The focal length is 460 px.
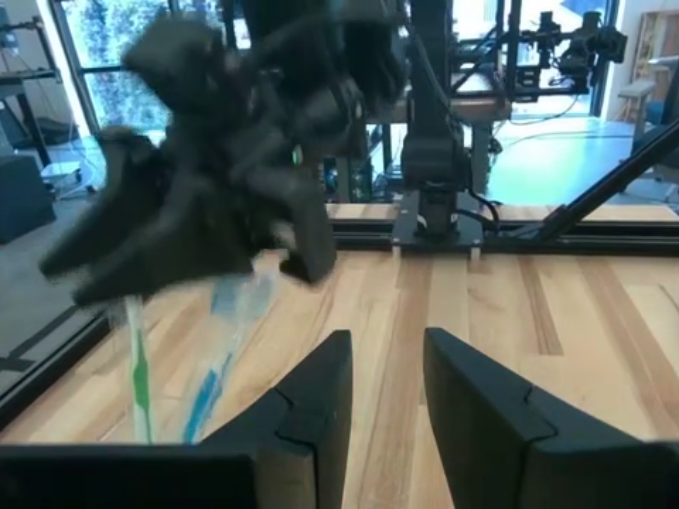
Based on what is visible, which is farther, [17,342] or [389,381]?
[17,342]

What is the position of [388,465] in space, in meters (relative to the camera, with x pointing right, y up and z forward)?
(0.037, -0.158, 0.338)

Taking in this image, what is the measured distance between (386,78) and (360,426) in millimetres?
267

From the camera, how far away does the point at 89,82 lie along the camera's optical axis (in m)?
4.340

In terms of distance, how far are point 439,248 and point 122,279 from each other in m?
0.476

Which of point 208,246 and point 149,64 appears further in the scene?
point 208,246

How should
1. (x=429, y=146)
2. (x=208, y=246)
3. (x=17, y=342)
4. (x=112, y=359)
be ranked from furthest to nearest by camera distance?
(x=17, y=342)
(x=429, y=146)
(x=112, y=359)
(x=208, y=246)

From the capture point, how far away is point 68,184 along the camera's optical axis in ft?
12.832

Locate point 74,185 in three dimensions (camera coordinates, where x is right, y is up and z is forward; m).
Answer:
(-2.240, 0.579, 3.902)

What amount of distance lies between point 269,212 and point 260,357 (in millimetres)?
299

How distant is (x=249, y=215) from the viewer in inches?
8.51

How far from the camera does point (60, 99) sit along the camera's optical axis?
4231 millimetres

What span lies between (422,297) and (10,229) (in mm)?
3468

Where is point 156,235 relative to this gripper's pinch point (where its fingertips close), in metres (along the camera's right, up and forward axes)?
(-0.096, 0.029, 0.101)

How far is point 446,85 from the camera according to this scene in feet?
1.760

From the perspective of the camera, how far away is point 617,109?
12.035 feet

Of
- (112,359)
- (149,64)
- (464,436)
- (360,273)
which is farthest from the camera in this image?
(360,273)

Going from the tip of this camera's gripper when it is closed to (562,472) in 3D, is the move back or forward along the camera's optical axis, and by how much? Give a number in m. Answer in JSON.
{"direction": "back", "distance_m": 0.060}

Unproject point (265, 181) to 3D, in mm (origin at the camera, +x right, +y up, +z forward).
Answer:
(-33, 32, 205)

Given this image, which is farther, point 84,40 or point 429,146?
point 84,40

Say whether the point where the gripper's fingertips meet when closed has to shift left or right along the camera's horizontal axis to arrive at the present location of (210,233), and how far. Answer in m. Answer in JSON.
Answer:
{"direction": "left", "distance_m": 0.073}

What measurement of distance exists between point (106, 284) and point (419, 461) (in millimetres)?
255

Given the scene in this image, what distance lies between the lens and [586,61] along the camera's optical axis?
166.4 centimetres

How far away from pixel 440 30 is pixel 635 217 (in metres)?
0.398

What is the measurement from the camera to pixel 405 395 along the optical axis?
403 mm

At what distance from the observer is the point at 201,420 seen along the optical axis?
295mm

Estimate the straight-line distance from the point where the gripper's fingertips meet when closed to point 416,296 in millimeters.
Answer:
445
